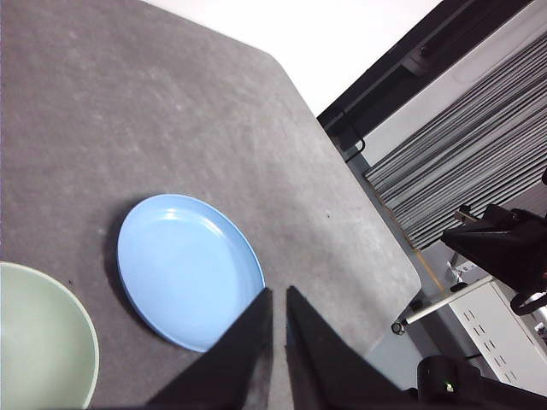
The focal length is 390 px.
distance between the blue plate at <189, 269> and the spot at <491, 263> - 32.2 centimetres.
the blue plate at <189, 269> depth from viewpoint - 46.0 centimetres.
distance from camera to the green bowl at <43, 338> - 31.1 centimetres.
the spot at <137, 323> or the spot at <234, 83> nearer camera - The spot at <137, 323>.
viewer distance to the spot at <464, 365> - 49.3 centimetres.
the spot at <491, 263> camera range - 36.9 centimetres.
